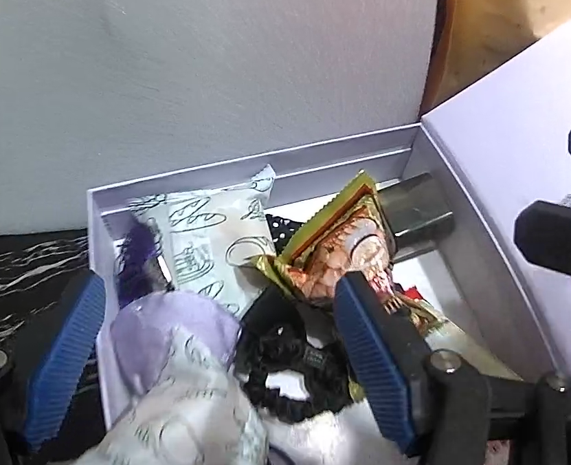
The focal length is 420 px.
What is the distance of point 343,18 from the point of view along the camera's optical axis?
0.215 meters

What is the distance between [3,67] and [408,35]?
0.255 metres

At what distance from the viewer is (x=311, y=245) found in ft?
0.732

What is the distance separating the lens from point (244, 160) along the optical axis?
0.805 feet

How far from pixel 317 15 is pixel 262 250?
0.134 m

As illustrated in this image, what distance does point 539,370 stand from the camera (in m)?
0.200

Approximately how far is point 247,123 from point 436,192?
0.434ft

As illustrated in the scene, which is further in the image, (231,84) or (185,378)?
(231,84)

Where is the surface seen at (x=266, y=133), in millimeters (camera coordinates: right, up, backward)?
(-11, 60, -252)

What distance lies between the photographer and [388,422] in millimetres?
81

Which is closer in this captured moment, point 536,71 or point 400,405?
point 400,405

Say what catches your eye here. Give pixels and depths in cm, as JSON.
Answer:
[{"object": "black scrunchie", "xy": [288, 369], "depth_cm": 23.4}, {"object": "lilac pouch", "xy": [171, 342], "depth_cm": 18.4}, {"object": "gold-red snack packet", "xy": [329, 259], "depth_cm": 21.0}, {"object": "open white box", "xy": [501, 266], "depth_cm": 22.4}, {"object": "white foam sheet", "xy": [185, 18], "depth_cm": 20.5}]

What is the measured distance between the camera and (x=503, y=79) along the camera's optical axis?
0.249 metres

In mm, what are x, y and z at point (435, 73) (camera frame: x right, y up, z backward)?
(101, 99, -250)

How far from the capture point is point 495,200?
9.13 inches

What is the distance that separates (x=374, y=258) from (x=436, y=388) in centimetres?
13.0

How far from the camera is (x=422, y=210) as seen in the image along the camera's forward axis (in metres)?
0.262

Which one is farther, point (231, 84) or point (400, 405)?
point (231, 84)
